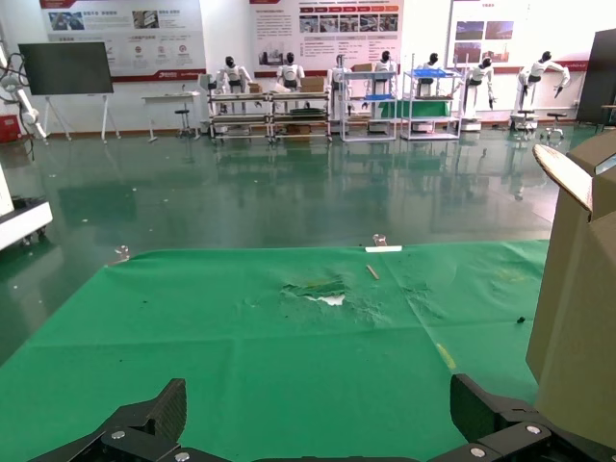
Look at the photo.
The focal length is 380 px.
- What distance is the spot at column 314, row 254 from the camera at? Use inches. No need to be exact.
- Somewhere near 29in.
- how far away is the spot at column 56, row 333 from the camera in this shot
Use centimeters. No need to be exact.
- I'd estimate 52cm.
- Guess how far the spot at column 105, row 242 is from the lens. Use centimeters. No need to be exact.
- About 243cm from the camera.
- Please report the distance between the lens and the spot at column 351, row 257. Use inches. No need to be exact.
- Depth: 28in.
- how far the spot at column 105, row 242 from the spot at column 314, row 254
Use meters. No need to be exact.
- My estimate is 2.15m.
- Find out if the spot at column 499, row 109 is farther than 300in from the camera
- No
